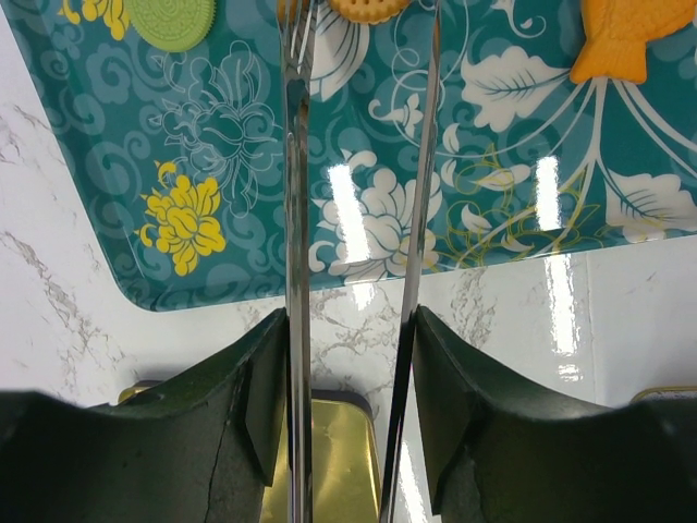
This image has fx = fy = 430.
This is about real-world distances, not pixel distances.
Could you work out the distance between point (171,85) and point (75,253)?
A straight line from point (171,85) to point (75,253) would be 13.0 cm long.

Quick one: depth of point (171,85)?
Looking through the camera, point (171,85) is about 21.7 cm away.

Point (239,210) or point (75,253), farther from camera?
Of the pair point (239,210) and point (75,253), the one farther out is point (75,253).

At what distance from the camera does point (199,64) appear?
Point (199,64) lies at roughly 21.1 cm from the camera.

